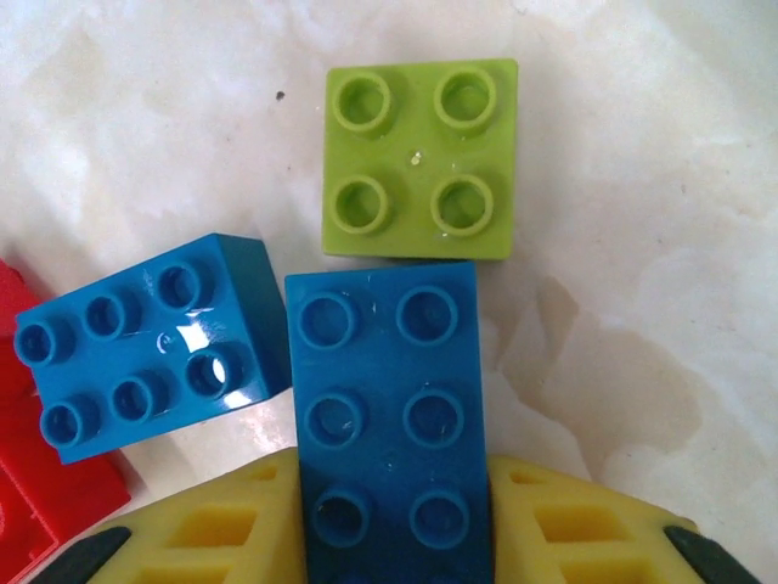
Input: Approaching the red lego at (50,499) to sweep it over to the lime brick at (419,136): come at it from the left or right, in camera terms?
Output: left
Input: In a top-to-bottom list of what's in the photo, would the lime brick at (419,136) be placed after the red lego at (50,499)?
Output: no
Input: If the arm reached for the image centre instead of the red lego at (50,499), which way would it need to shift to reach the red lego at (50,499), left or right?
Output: left
